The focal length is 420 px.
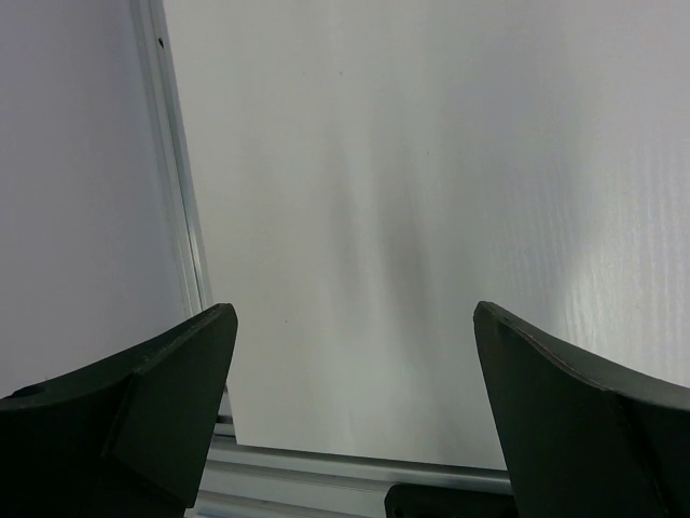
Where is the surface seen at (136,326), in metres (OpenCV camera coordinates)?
(-0.182, 0.057, 0.356)

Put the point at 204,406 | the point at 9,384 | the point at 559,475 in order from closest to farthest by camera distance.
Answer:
the point at 559,475 < the point at 204,406 < the point at 9,384

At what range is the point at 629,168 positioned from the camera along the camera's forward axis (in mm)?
215

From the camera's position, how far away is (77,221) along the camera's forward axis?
0.318m

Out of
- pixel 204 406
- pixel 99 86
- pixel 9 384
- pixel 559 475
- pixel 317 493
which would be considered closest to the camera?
pixel 559 475

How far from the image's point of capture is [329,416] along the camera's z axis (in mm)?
306

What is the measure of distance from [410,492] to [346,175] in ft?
0.714

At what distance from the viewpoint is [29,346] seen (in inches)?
11.18

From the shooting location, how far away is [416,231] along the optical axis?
0.862ft

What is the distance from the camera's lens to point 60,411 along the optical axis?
2.47 inches

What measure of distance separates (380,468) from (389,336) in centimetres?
9.8

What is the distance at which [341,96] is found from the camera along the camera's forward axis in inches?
10.62

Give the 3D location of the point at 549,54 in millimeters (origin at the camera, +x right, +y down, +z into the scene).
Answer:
(106, -109, 221)

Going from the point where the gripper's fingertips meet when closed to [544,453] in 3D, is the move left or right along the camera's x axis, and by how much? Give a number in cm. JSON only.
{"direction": "right", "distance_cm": 4.3}

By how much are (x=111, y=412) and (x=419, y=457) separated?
0.817 ft

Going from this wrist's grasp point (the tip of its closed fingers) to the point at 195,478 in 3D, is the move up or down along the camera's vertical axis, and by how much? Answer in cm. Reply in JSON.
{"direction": "down", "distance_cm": 4.0}

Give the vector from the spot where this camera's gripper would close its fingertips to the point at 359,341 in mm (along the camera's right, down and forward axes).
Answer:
(5, 37, 139)

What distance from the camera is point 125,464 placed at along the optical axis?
0.080 metres

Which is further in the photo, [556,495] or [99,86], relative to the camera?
[99,86]

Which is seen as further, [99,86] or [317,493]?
[99,86]

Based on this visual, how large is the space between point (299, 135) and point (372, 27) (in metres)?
0.081

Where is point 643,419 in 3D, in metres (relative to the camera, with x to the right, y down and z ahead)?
(0.043, 0.023, 0.061)

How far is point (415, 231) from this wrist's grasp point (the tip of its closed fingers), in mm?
126

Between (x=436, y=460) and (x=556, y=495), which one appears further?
(x=436, y=460)

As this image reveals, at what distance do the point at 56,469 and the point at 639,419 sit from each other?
87 millimetres

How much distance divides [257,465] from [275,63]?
1.004ft

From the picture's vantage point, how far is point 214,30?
0.984 feet
